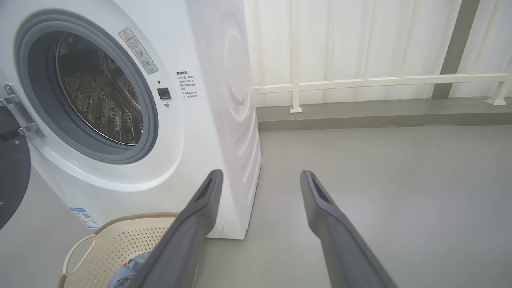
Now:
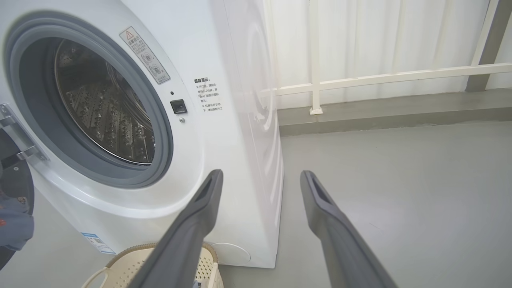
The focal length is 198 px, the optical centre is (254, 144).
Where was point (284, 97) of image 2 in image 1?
[267, 95]
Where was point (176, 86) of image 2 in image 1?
[162, 76]
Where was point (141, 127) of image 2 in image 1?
[129, 115]
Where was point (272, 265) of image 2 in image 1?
[241, 237]
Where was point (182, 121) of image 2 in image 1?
[166, 105]
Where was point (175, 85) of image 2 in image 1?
[161, 75]
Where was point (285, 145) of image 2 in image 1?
[264, 139]
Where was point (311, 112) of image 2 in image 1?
[291, 110]
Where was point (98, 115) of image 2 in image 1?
[90, 101]
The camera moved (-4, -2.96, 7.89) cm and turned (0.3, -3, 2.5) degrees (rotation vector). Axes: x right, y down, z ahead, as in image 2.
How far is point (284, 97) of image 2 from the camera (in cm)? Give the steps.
Same point in image 1: (267, 95)
Lens distortion: small
With the camera's turn undone = (267, 95) rotated by (-0.3, 3, -2.5) degrees = (275, 95)
Shift in x = 275 - 284 = -9 px, too small to triangulate
Estimated depth ~ 116.8 cm
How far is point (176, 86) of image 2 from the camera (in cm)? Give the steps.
Same point in image 1: (162, 76)
Lens distortion: small
With the camera's turn undone = (162, 76) rotated by (-0.3, 3, -2.5) degrees = (172, 82)
Shift in x = 172 - 176 = -4 px, too small to triangulate
Estimated depth ~ 28.6 cm
